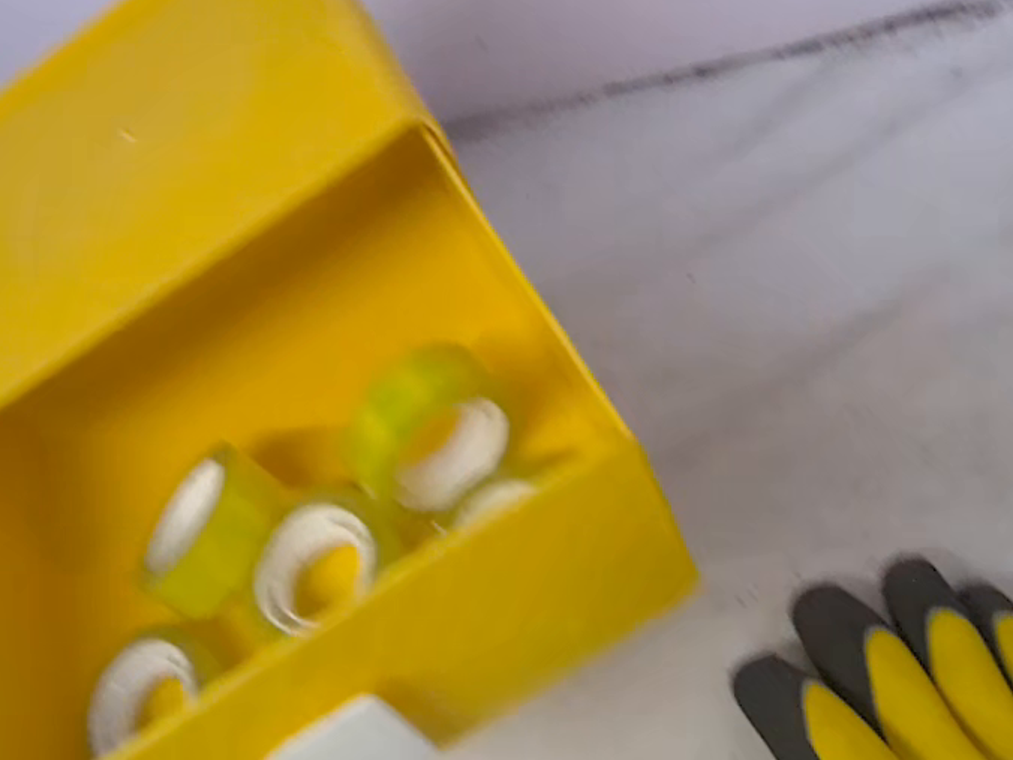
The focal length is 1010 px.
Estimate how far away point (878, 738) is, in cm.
31.8
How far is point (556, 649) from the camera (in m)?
0.24
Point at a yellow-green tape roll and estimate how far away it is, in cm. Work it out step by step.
Position in the image: (427, 441)
Edges: (362, 485), (494, 379)
Apparent size = √((494 − 362)² + (485 − 379)²) = 169 px
Real size ≈ 4.4 cm
Distance from the camera = focal length × real size ÷ apparent size = 1010 × 4.4 ÷ 169 = 26.3 cm
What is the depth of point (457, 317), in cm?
32.4
